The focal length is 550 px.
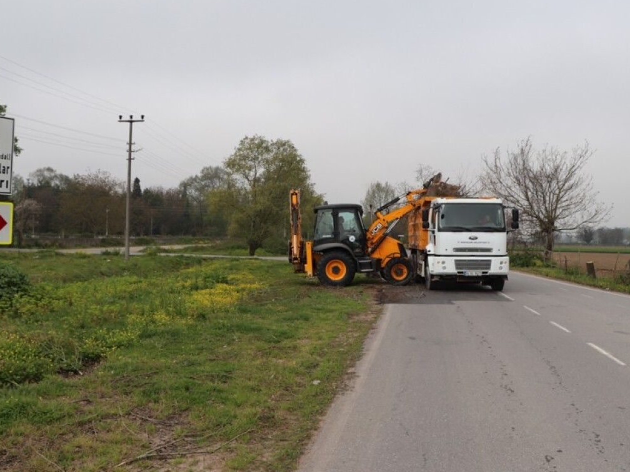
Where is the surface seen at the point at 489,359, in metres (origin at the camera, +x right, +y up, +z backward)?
(2.64, -1.88, -8.52)

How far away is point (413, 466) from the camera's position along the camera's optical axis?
176 inches

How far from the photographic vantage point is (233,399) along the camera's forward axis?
597 cm

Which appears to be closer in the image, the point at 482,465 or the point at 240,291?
the point at 482,465

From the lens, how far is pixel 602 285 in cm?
2444

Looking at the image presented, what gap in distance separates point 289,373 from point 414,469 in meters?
3.07

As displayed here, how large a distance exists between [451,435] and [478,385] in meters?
1.95

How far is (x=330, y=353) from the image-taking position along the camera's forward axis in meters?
8.75

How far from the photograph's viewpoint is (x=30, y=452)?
171 inches

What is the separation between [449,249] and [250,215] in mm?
37547

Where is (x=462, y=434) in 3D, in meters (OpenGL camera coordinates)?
(1.37, -1.86, -5.23)

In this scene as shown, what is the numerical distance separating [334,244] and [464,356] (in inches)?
473

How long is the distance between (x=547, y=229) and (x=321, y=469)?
39282 mm

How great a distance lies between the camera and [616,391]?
22.3 ft

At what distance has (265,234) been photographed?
56.0 meters

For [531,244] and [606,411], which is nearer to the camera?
[606,411]

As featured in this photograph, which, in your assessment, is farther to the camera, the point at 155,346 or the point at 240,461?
the point at 155,346

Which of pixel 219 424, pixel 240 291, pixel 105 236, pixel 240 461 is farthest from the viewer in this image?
pixel 105 236

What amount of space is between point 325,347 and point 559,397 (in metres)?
3.78

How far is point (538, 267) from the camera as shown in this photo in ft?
125

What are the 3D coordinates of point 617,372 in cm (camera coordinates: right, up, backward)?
(414, -187, -778)

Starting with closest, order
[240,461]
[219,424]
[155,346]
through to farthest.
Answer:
[240,461] → [219,424] → [155,346]

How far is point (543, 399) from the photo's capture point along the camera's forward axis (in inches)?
253
